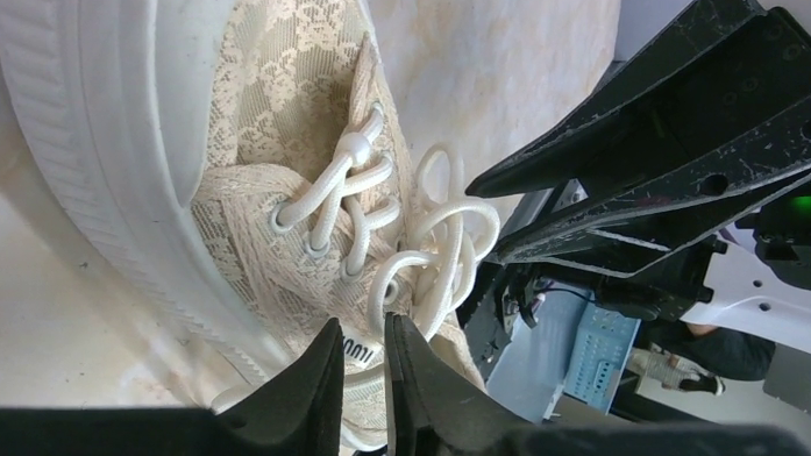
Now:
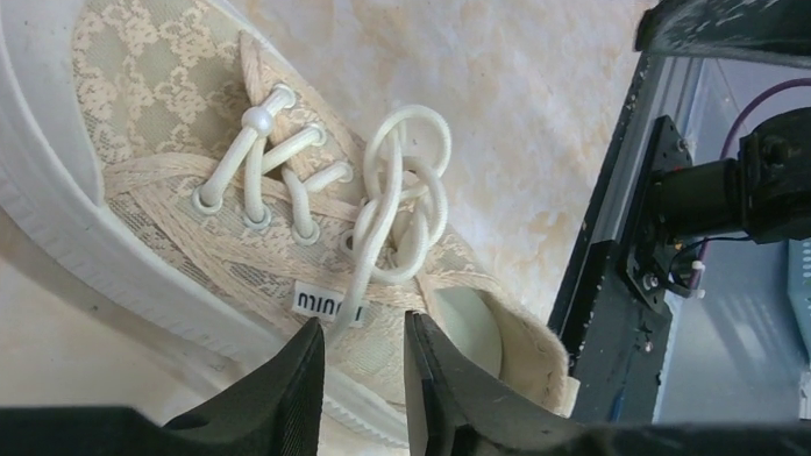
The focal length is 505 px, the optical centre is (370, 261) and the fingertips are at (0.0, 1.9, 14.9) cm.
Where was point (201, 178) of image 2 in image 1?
[286, 196]
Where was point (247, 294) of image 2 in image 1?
[281, 320]
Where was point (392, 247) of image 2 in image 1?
[413, 301]
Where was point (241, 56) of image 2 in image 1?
[358, 63]
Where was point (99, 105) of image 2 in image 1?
[228, 96]
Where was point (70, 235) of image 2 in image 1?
[121, 213]
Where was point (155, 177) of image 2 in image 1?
[250, 190]
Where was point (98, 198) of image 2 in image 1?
[187, 199]
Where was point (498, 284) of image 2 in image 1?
[462, 336]
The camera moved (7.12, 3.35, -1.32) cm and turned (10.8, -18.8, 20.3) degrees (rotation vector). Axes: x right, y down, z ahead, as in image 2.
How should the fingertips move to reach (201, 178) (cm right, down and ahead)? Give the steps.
Match in image 1: (286, 196)
Lens distortion: small
Corrected for the turn = (286, 196) rotated by (-10.8, 18.8, -20.3) degrees = (450, 294)
Shift in x = 450 - 201 = 249 px
Pixels from centre = 450 - 370 = 80 px
Depth = (focal length × move right - pixels from centre × move ahead) / shift = (505 × 7.12 - 80 × (-1.32)) / 249 = (3595.6 - (-105.6)) / 249 = 3701.2 / 249 = 14.9 cm
Right of the camera = (x - centre x) × depth / focal length = (201 - 370) × 14.9 / 505 = -5.0 cm
Down from the camera = (y - centre y) × depth / focal length = (178 - 261) × 14.9 / 505 = -2.4 cm
Offset = (right, down, depth) - fingertips = (-5.0, -2.4, 14.9) - (0.0, 1.9, 14.9) = (-5.0, -4.3, 0.0) cm
Between the fingers? no
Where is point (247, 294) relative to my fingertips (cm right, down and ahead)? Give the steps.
Match in image 1: (281, 320)
Lens distortion: small
Corrected for the turn = (281, 320) rotated by (-10.8, 18.8, -20.3) degrees = (490, 418)
Shift in x = 490 - 247 = 243 px
Pixels from centre = 490 - 370 = 120 px
Depth = (focal length × move right - pixels from centre × move ahead) / shift = (505 × 7.12 - 120 × (-1.32)) / 243 = (3595.6 - (-158.4)) / 243 = 3754 / 243 = 15.4 cm
Right of the camera = (x - centre x) × depth / focal length = (247 - 370) × 15.4 / 505 = -3.8 cm
Down from the camera = (y - centre y) × depth / focal length = (294 - 261) × 15.4 / 505 = 1.0 cm
Offset = (right, down, depth) - fingertips = (-3.8, 1.0, 15.4) - (0.0, 1.9, 14.9) = (-3.8, -0.9, 0.5) cm
Between the fingers? maybe
